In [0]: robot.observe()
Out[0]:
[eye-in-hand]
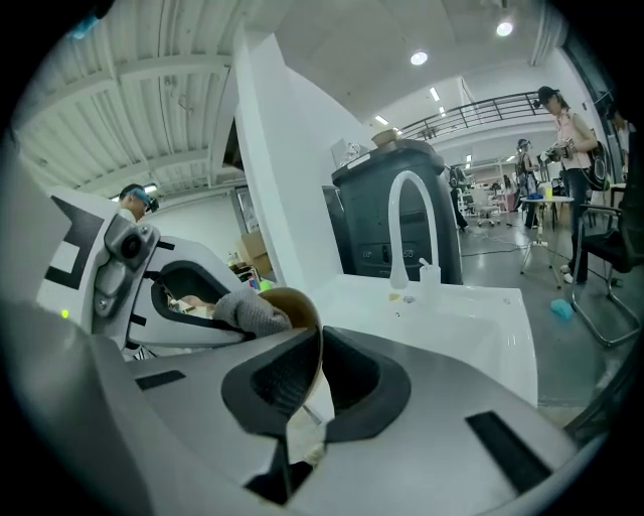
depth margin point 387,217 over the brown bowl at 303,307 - 53 centimeters
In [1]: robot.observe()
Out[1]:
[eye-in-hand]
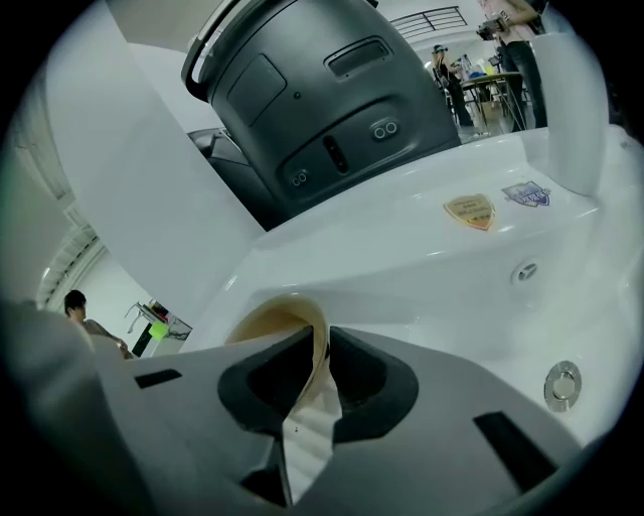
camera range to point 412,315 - 9 centimeters
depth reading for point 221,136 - 55 centimeters
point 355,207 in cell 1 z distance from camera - 16 centimeters
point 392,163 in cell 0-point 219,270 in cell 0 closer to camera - point 219,270 in cell 0
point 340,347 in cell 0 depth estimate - 8 centimeters
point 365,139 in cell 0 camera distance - 248 centimeters
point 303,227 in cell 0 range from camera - 64 centimeters
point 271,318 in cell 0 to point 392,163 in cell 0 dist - 71 centimeters
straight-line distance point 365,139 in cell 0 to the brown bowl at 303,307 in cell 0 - 339 centimeters
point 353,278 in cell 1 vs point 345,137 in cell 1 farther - point 345,137 in cell 1
